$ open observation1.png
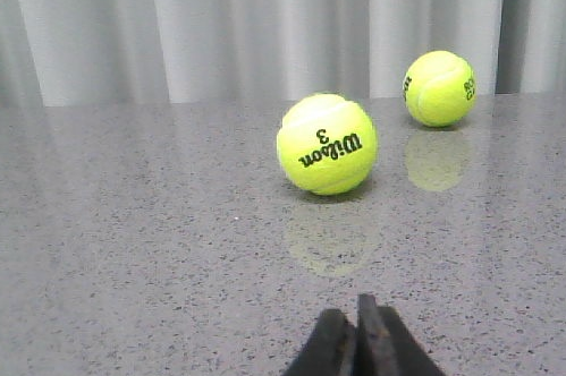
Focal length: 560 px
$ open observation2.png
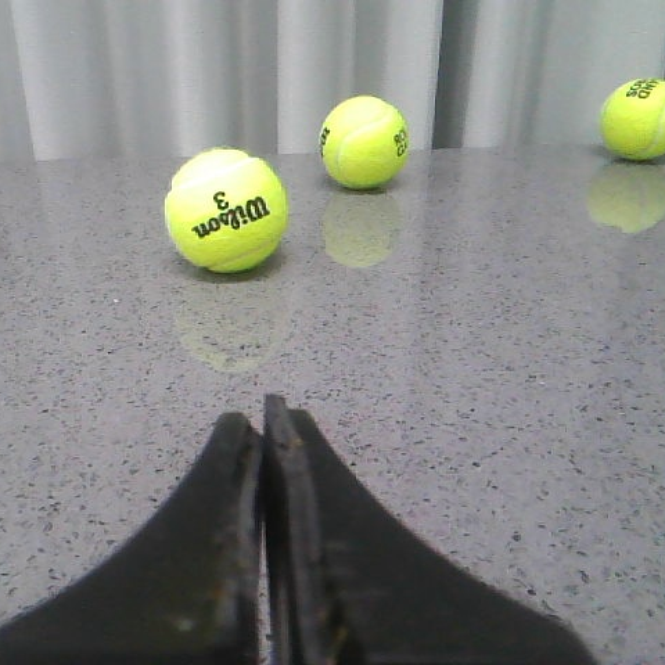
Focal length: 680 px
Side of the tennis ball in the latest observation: left.
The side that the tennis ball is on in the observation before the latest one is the right.
